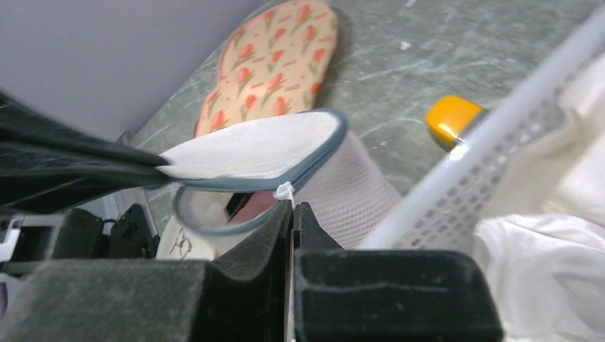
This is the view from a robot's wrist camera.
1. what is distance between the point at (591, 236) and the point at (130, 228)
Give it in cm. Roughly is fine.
They're about 54 cm apart.
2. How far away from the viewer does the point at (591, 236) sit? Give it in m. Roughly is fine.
The depth is 0.17 m.
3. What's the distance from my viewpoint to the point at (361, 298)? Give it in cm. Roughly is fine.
I'd estimate 3 cm.
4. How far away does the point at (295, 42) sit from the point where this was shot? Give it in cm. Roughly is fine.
Roughly 44 cm.
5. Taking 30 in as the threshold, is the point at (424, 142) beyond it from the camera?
no
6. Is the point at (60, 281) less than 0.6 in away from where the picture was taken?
no
